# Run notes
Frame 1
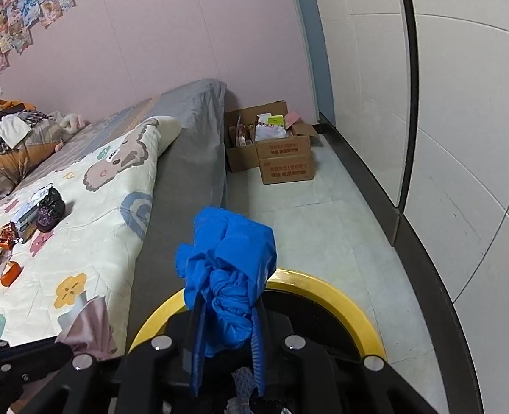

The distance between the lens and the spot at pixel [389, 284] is 82.2 centimeters.
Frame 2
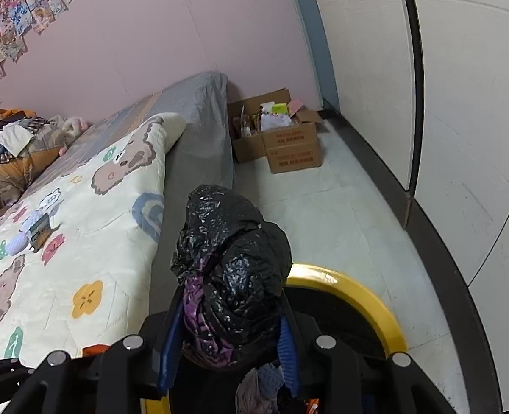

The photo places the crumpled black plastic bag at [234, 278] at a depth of 9.1 centimeters.
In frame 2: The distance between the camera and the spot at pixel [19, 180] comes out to 106.0 centimeters.
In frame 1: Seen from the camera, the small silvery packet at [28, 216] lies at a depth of 39.6 centimeters.
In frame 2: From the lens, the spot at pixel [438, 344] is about 56.9 centimeters away.
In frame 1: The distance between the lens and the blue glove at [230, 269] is 10.4 centimeters.
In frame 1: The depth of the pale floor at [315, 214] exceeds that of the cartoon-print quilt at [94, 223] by 81.2 centimeters.
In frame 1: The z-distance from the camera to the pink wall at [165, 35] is 134.8 centimeters.
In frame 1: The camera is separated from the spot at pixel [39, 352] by 10.0 centimeters.
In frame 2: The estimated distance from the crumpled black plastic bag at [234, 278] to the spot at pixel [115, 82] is 191.5 centimeters.
